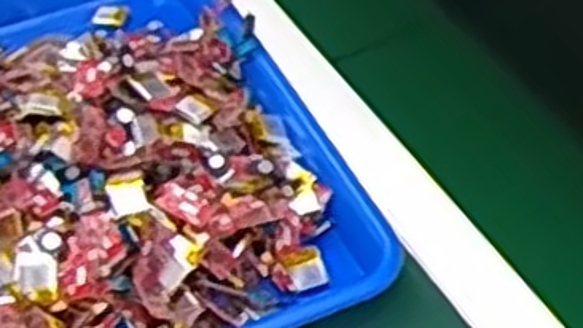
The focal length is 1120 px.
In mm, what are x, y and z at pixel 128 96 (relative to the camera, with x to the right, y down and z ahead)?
(-89, -37, 617)

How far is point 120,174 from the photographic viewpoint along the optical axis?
590mm

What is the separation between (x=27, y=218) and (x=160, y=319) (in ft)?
0.274

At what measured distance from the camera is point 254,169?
2.016 ft

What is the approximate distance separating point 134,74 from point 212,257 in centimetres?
12.0

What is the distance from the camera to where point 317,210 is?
60.5 cm

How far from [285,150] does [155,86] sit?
8.1 cm

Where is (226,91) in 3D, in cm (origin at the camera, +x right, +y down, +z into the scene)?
(-3.7, -4.2, 64.9)

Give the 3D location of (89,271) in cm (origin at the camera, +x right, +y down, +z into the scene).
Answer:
(-9.7, 5.2, 54.9)

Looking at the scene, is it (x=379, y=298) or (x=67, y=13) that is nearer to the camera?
(x=379, y=298)

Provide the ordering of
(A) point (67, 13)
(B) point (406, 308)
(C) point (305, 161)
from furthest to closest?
(A) point (67, 13)
(C) point (305, 161)
(B) point (406, 308)

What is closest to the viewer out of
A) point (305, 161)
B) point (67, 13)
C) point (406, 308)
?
point (406, 308)

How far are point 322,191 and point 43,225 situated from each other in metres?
0.149

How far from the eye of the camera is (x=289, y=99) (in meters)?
0.659

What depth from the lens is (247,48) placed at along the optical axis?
26.53 inches

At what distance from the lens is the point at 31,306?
1.772 ft

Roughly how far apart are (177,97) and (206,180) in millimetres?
76

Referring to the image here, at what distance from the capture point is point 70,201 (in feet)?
1.863

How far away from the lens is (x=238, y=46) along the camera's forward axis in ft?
2.208

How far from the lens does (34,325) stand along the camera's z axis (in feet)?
1.766

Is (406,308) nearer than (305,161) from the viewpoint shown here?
Yes

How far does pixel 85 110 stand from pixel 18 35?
0.177m
